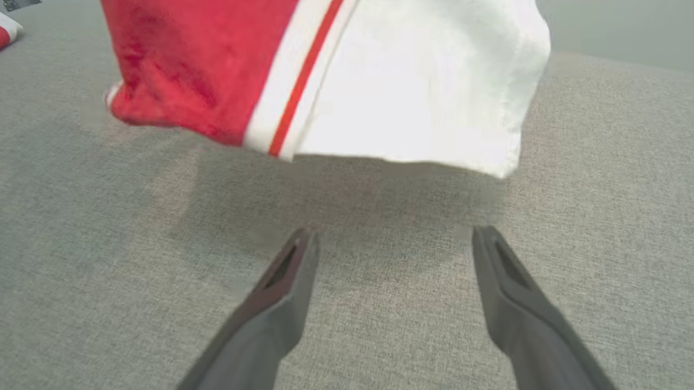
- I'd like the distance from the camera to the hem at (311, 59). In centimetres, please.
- About 13.6 centimetres.
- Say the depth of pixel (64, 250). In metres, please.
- 0.219 metres from the camera.
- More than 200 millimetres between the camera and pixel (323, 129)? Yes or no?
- no
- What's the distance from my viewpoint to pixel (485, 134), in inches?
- It's roughly 6.7 inches from the lens.
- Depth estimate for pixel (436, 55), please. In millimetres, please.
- I'd estimate 160 millimetres.
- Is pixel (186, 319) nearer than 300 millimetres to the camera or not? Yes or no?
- yes
